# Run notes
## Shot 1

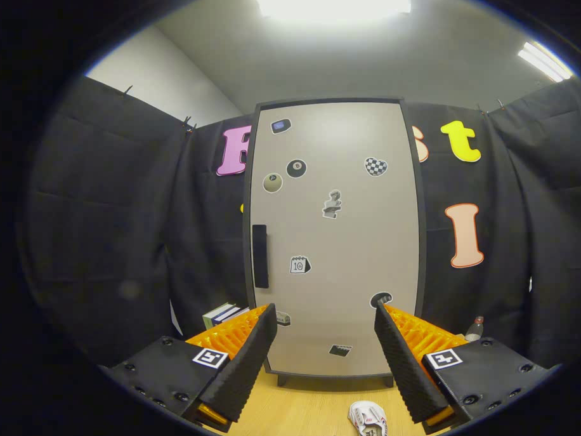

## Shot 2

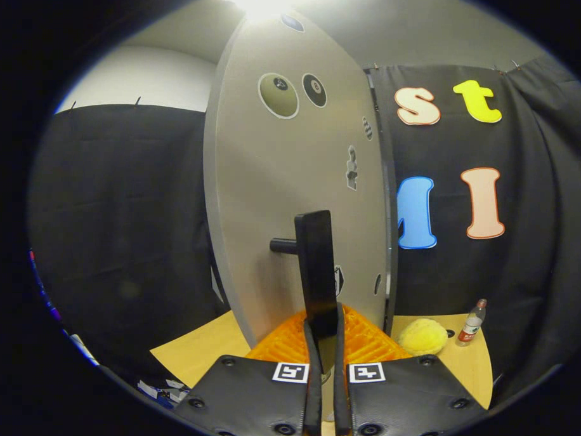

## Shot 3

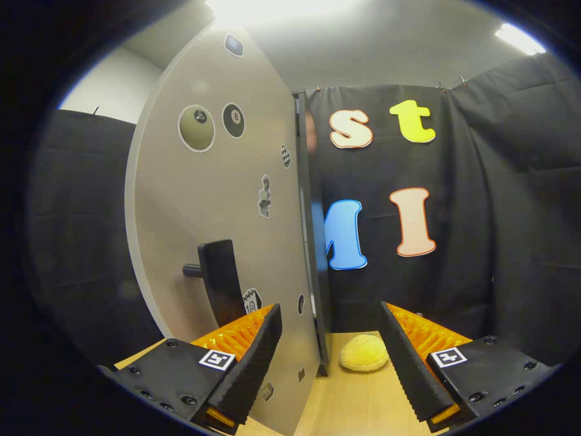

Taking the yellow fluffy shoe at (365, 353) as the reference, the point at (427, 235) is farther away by 19.7 cm.
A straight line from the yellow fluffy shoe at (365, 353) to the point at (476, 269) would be 59.0 cm long.
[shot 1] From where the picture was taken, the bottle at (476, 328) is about 46.8 cm away.
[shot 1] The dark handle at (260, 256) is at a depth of 41.7 cm.
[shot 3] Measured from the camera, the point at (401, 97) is 72.0 cm away.
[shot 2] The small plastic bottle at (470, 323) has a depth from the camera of 37.5 cm.
